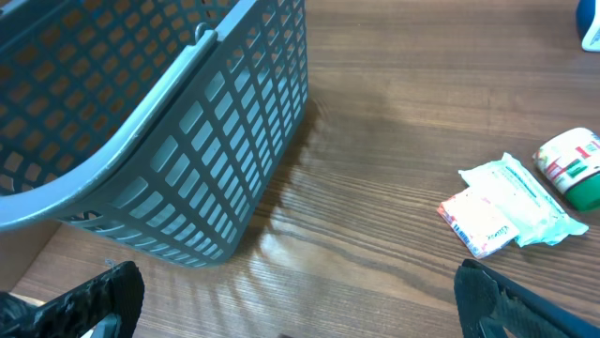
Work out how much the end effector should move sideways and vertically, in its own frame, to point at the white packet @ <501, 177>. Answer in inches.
You'd move 9.9 in right and 4.1 in down.

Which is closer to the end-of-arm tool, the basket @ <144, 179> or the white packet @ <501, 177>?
Closest is the basket.

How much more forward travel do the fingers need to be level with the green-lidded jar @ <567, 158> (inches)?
About 10.2 in, forward only.

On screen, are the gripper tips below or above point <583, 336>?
The gripper tips appear above point <583, 336> in the 2D image.

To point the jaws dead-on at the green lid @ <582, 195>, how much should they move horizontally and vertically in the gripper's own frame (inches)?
Move 12.9 in right and 4.3 in down.

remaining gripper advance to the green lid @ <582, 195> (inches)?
Approximately 9.1 in.

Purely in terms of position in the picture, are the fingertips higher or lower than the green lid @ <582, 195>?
In the picture, the fingertips appear lower than the green lid @ <582, 195>.

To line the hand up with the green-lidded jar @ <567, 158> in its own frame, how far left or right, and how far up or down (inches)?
Shift 12.6 in right and 2.9 in down.

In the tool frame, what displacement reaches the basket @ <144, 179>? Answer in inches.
It's 4.3 in left, 1.1 in down and 4.5 in forward in the gripper's frame.

